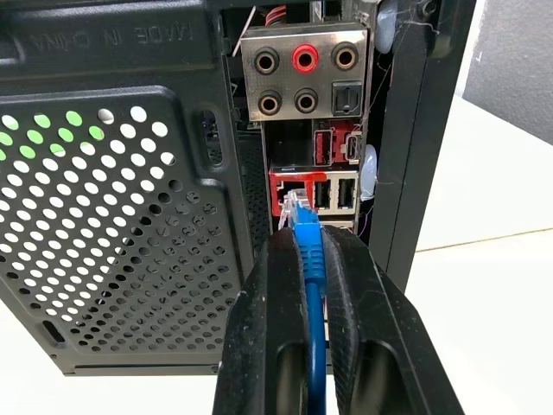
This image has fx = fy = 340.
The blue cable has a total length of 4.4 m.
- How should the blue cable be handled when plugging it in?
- Hold the plug, align it, push gently.
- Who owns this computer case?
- I can't tell from the photo.
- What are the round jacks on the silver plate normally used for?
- They are normally used to connect audio devices such as speakers, headphones or microphones.
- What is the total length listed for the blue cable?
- 4.4 m
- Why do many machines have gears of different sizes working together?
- Gears of different sizes change the speed and turning force passed between moving parts.
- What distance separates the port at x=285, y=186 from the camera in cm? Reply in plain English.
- Looking through the camera, the port at x=285, y=186 is about 13.5 centimeters away.
